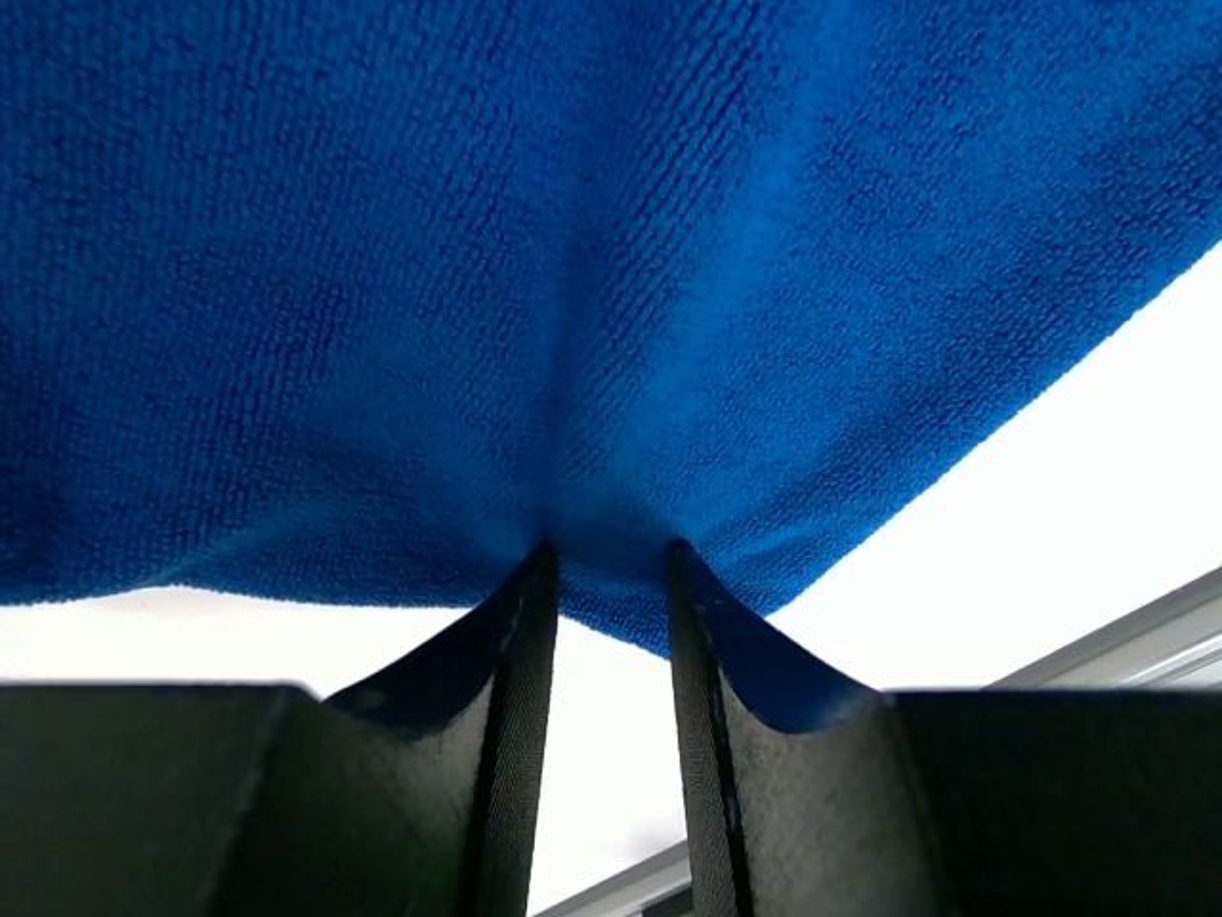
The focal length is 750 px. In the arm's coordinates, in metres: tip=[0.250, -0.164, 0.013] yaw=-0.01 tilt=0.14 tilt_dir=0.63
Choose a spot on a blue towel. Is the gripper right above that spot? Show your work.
Blue towel: pixel (573, 249)
Going straight down, the gripper lands at: (608, 553)
Gap right in the image: about -0.004 m
Gap up in the image: about 0.069 m
Image right, in the arm's axes = (cos(yaw), sin(yaw)) = (cos(-0.01), sin(-0.01)) = (1.000, -0.010)
Image up, in the arm's axes = (-sin(yaw), cos(yaw)) = (0.010, 1.000)
Move = gap right * image right + gap up * image up = -0.004 * (1.000, -0.010) + 0.069 * (0.010, 1.000) = (-0.003, 0.069) m
Goal = tip + move = (0.250, -0.164) + (-0.003, 0.069) = (0.247, -0.095) m
Distance to move = sqrt((-0.003)^2 + 0.069^2) = 0.069 m
Lined up (within 0.02 m)? 0.069 >= 0.02, so no
